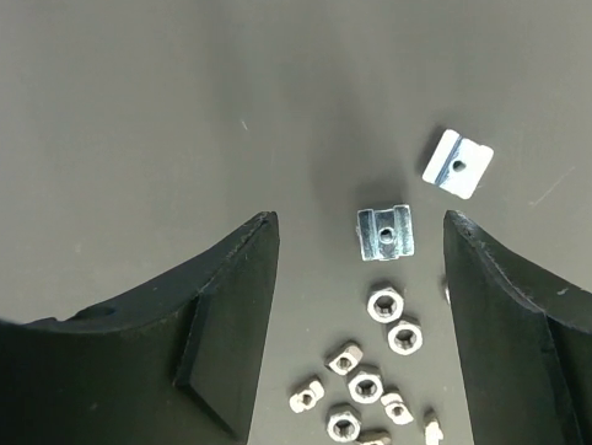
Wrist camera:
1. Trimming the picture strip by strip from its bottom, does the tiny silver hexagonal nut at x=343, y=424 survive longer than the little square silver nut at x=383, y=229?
no
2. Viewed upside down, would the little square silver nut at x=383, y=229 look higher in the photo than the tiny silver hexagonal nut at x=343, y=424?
no
